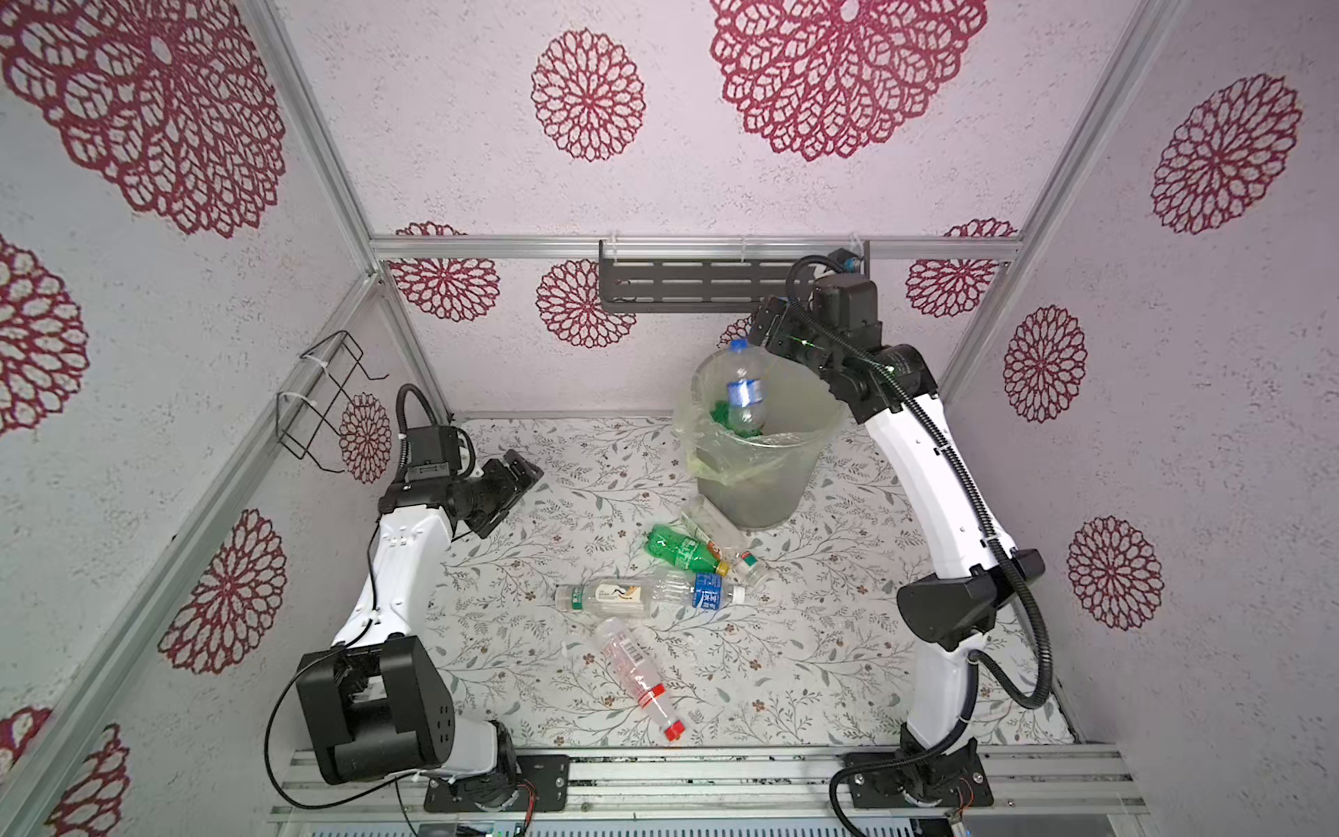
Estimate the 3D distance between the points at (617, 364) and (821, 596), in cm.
64.8
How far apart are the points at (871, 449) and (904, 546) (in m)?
0.251
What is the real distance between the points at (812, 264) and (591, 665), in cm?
69.2
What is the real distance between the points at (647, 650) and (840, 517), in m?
0.476
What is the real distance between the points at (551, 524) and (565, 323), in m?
0.420
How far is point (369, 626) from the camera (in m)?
0.446
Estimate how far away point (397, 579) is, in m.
0.489
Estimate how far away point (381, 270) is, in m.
0.958
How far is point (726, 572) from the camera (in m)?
0.947
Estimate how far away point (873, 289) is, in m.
0.535
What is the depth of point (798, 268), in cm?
59.8
